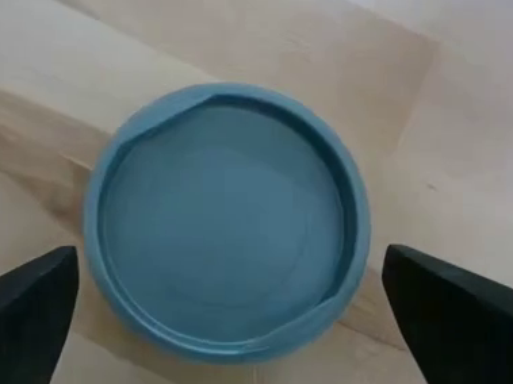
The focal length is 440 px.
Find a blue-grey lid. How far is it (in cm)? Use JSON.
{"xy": [225, 215], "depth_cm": 11.1}
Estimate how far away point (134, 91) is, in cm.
15.1
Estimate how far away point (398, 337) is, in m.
0.139
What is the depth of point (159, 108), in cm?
11.2
